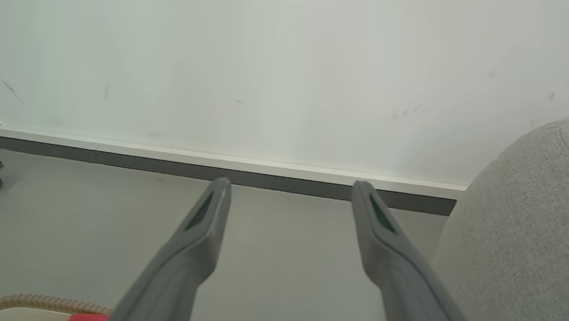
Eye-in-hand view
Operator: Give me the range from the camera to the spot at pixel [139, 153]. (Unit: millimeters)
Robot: 683 mm.
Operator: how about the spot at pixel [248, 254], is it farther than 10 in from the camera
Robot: Yes.
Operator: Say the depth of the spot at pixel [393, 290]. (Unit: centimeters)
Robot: 7.1 cm.
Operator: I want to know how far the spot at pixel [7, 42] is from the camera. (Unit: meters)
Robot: 0.621 m.
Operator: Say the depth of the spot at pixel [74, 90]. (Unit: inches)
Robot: 25.5 in.
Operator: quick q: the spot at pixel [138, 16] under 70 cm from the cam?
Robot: Yes.
